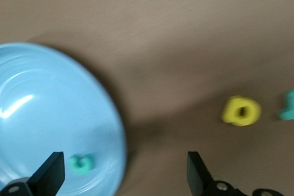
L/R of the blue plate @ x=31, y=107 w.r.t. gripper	left
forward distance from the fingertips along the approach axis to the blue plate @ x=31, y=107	2.5in
